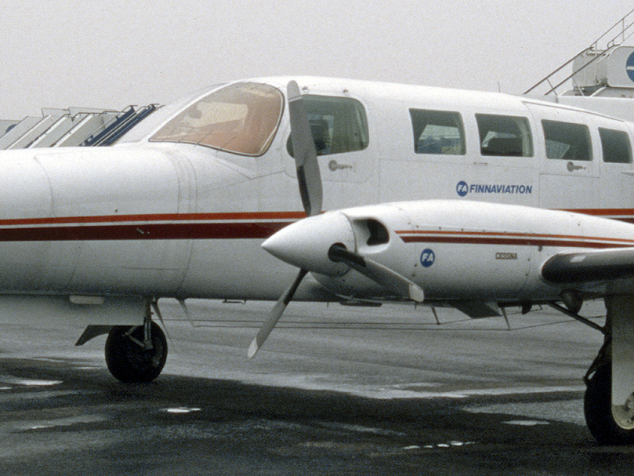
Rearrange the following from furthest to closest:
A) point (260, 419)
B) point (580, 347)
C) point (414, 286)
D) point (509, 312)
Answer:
point (509, 312) → point (580, 347) → point (260, 419) → point (414, 286)

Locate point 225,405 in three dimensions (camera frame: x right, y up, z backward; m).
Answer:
(-0.79, -1.44, -11.10)

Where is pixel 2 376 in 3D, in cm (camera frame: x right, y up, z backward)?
(-314, -138, -1307)

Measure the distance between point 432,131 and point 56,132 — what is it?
31.9m

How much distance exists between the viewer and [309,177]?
9542 mm

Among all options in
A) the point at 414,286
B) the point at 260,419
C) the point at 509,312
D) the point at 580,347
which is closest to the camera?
the point at 414,286

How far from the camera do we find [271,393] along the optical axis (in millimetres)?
11826

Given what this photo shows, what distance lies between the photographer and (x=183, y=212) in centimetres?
951

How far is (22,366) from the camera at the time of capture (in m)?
13.9

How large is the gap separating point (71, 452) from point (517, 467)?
300 cm

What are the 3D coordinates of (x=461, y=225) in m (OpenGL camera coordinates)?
(0.98, 0.08, -8.56)

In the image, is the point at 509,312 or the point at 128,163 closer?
the point at 128,163

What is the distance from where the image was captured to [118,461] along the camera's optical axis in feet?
27.7

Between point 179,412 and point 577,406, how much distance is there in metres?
3.49

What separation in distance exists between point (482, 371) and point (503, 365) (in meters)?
0.64

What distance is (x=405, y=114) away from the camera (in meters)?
10.3

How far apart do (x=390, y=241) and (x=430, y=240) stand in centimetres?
30

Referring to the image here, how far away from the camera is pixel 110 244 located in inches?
364

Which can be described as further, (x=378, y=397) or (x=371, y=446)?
(x=378, y=397)

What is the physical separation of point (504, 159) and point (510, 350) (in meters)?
5.76

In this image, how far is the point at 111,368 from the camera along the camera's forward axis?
12.5 m

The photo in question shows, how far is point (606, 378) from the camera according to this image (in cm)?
926

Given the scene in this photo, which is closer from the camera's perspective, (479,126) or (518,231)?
(518,231)
